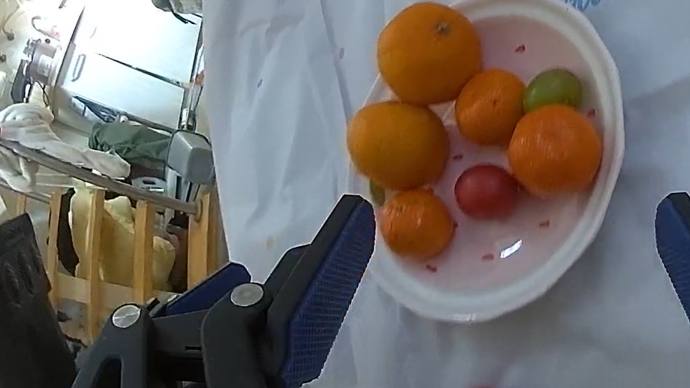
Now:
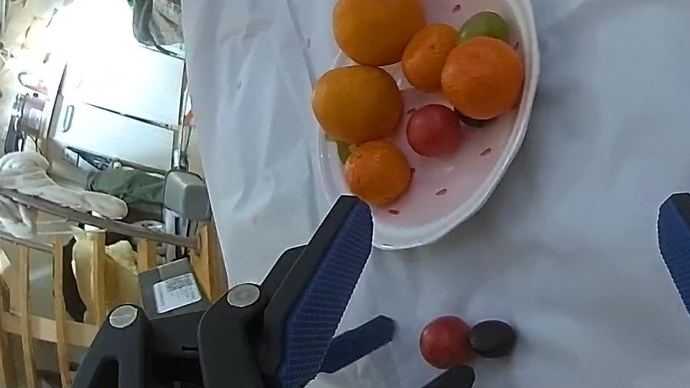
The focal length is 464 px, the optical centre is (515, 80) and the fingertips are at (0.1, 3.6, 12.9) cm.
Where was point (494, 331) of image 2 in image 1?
out of view
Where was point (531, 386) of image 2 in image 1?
out of view
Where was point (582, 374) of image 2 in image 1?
out of view
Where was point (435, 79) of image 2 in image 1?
[494, 138]
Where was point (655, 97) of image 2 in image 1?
out of view
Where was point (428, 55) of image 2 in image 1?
[488, 109]
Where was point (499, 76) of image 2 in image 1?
[576, 159]
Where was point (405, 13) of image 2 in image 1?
[462, 53]
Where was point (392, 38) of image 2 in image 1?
[445, 81]
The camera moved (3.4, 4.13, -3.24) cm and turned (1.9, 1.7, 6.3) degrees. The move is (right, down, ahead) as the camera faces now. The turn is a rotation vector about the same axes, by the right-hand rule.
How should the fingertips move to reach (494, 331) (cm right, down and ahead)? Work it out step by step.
Same point in image 1: out of view, so can't triangulate
Estimated depth: about 21.7 cm
Right of the camera: about -1.1 cm
Down from the camera: about 13.1 cm
From the fingertips = (right, down, depth) - fingertips = (-1.1, 13.1, 21.7) - (0.1, 3.6, 12.9) = (-1.2, 9.5, 8.8) cm
Would the fingertips close on that exact spot? no
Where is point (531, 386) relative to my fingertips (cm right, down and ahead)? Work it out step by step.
Same point in image 1: out of view, so can't triangulate
Estimated depth: about 19.7 cm
Right of the camera: about 0.9 cm
Down from the camera: about 15.4 cm
From the fingertips = (right, down, depth) - fingertips = (0.9, 15.4, 19.7) - (0.1, 3.6, 12.9) = (0.8, 11.8, 6.8) cm
Would the fingertips close on that exact spot? no
